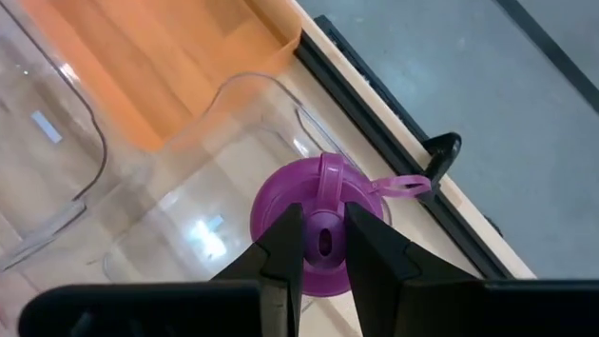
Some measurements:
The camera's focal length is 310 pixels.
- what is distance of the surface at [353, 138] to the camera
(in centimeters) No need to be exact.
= 33
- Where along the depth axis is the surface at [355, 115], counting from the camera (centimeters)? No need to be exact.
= 33
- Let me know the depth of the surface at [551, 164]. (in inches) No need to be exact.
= 48
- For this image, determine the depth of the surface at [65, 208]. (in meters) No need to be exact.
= 0.32
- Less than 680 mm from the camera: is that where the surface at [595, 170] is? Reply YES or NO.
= NO
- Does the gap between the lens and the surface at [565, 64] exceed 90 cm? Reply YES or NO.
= YES
